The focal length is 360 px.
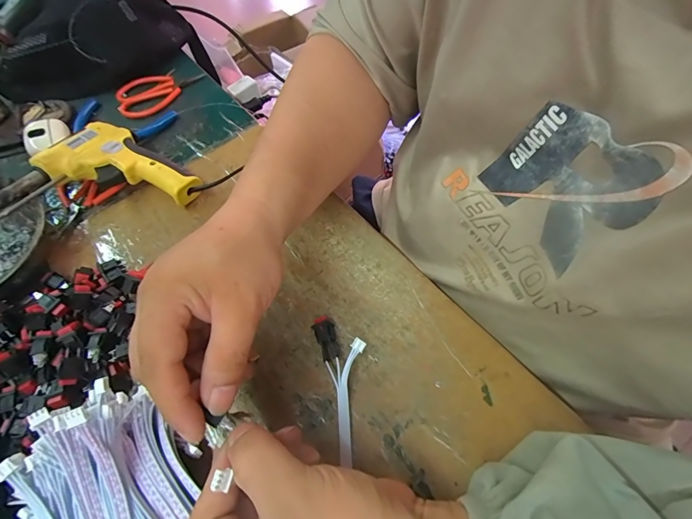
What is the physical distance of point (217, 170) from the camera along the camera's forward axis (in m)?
0.393

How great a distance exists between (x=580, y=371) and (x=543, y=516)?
12.8 centimetres

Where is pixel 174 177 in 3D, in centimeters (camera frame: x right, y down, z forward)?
(-16.9, -8.0, 35.5)

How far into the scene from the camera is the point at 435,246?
306 millimetres

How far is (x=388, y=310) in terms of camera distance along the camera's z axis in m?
0.291

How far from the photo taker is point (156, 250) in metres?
0.343

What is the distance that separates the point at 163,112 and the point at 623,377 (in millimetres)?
532

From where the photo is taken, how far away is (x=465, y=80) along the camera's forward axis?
229 mm

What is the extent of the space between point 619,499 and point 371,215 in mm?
375

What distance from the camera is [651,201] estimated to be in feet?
0.583

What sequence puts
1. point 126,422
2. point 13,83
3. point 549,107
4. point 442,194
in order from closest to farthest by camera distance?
1. point 549,107
2. point 126,422
3. point 442,194
4. point 13,83

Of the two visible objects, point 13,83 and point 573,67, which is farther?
point 13,83

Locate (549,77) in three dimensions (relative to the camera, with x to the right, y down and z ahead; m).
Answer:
(0.109, -0.097, 0.193)

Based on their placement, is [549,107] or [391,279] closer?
[549,107]

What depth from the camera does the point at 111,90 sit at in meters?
0.490

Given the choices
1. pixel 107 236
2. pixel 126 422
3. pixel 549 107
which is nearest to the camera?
pixel 549 107

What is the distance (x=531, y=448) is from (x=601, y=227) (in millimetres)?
132

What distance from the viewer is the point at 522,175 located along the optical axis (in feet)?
0.810

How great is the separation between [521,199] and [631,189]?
67 mm

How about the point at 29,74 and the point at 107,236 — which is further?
the point at 29,74

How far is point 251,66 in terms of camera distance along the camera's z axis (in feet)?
3.394

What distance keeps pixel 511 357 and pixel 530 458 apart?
7.6 centimetres

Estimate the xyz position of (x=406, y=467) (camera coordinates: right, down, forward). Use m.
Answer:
(0.039, 0.135, 0.235)
